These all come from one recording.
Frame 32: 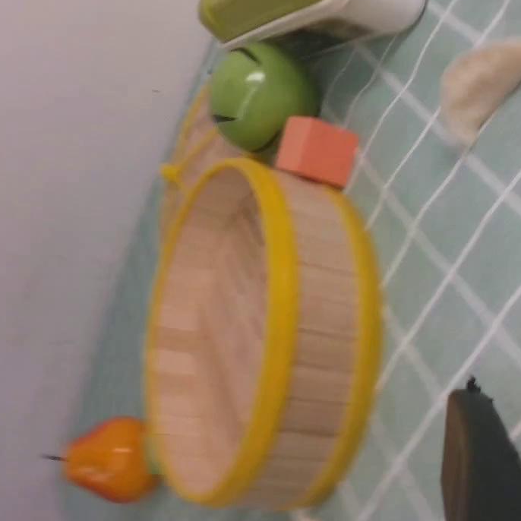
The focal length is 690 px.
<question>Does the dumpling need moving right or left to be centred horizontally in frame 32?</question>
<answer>left</answer>
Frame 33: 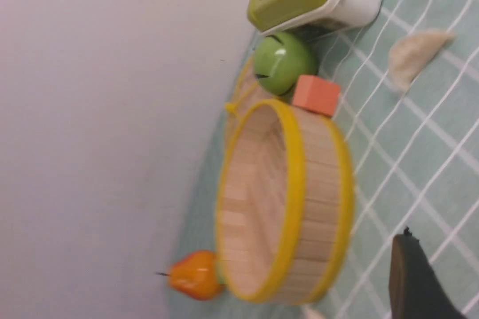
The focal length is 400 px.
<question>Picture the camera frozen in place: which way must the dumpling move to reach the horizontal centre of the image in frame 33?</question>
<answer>left</answer>
